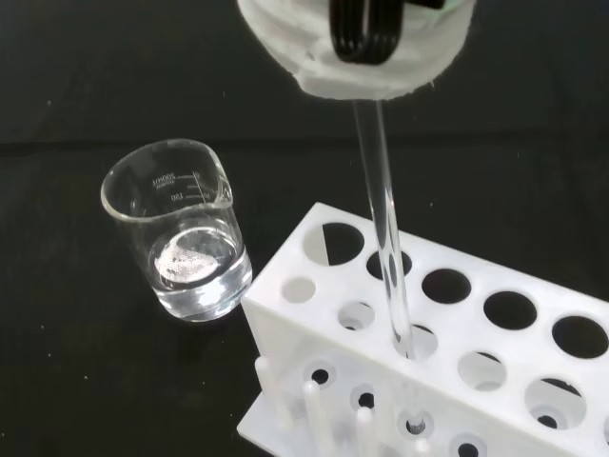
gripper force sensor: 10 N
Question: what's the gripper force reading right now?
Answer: 10 N

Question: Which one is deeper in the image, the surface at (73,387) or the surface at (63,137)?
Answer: the surface at (63,137)

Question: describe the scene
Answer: A clear glass beaker with some colourless liquid sits on a dark surface, to the left of a white test tube rack. A thin clear rod or tube comes down from the white gripper at the top and passes into one of the rack's holes.

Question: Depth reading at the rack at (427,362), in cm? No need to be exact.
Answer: 24 centimetres

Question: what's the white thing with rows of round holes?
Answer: It's a white test tube rack.

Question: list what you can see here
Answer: A glass beaker with clear liquid, a white test tube rack with pegs, a thin clear rod or tube, part of a white and black gripper, and a dark tabletop.

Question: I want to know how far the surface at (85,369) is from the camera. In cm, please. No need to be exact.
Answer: 37 centimetres

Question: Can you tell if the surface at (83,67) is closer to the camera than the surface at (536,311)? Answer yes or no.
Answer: no

